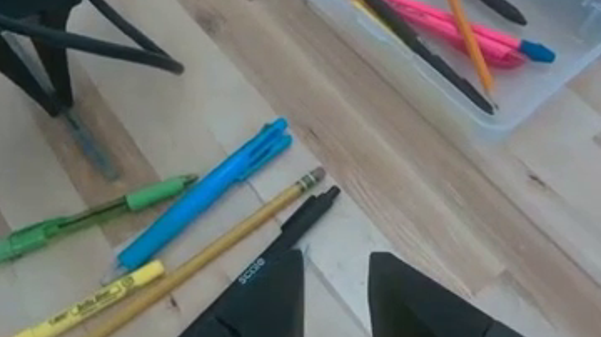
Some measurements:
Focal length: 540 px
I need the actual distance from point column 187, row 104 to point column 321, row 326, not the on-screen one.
Approximately 172 mm.

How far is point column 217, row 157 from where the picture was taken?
Approximately 347 mm.

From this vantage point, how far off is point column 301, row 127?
Approximately 361 mm.

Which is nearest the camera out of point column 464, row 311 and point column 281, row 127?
Point column 464, row 311.

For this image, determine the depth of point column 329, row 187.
Approximately 340 mm.

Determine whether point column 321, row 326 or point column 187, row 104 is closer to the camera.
Point column 321, row 326.

